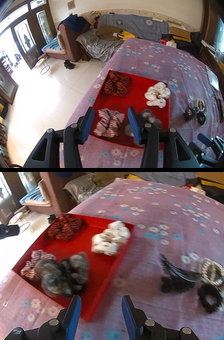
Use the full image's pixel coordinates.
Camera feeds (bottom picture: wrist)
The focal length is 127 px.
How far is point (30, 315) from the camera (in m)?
0.224
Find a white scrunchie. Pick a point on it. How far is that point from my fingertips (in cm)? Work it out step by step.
Where the fingertips would meet: at (102, 300), depth ≈ 12.9 cm
White scrunchie: at (111, 238), depth ≈ 27.8 cm
Forward = object depth - fingertip depth = 27.8 - 12.9 = 14.9 cm
Right of the fingertips ≈ 2.2 cm
Down from the fingertips ≈ -9.6 cm
Total distance = sqrt(forward^2 + right^2 + down^2) = sqrt(14.9^2 + 2.2^2 + (-9.6)^2) = 17.9 cm
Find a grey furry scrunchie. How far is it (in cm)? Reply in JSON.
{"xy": [66, 273], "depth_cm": 22.0}
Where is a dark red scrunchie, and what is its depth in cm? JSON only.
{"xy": [65, 228], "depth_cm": 32.4}
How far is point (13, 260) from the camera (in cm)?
157.6
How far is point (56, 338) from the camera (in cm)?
6.1
